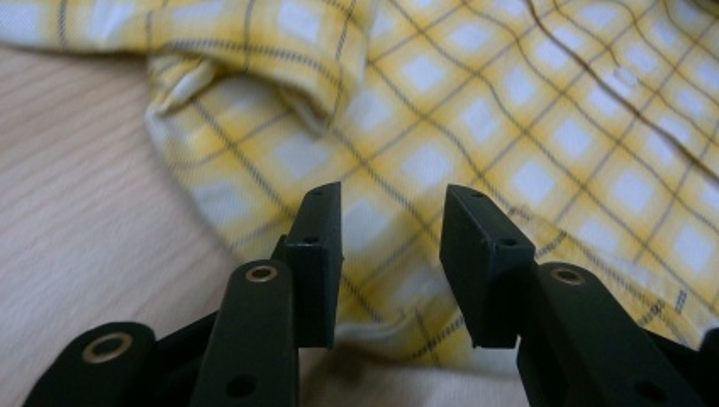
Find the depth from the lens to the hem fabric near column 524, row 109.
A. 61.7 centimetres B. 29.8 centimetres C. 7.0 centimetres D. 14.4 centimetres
D
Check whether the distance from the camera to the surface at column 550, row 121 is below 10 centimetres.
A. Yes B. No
B
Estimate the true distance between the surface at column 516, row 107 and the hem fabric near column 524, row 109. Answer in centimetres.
0.4 centimetres
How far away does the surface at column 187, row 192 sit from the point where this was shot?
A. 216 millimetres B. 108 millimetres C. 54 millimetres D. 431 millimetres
B
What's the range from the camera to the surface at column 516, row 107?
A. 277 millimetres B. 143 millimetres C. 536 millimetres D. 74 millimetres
B
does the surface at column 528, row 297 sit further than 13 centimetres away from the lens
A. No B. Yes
A
